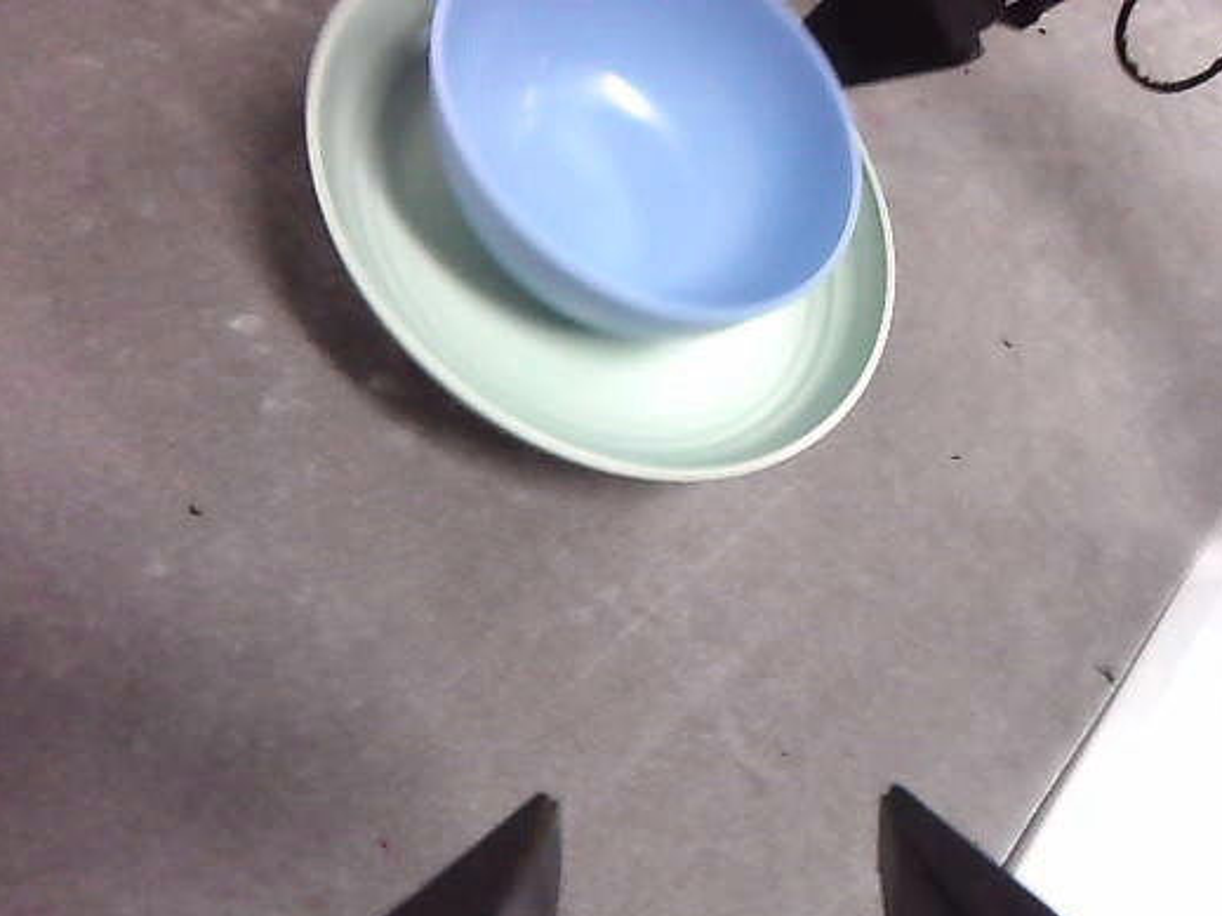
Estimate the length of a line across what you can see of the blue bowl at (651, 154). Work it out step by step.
True span ≈ 14.7 cm
Opposite edges: (446, 168), (860, 168)
Span in the image = 860 − 446 = 414 px
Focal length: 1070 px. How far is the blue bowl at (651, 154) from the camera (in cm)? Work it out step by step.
Depth = focal length × true span / span in the image = 1070 × 14.7 / 414 = 38.0 cm
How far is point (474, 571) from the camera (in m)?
0.34
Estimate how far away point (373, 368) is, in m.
0.35
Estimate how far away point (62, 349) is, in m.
0.31
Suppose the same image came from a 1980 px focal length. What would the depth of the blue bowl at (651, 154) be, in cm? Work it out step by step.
Depth = focal length × true span / span in the image = 1980 × 14.7 / 414 = 70.3 cm
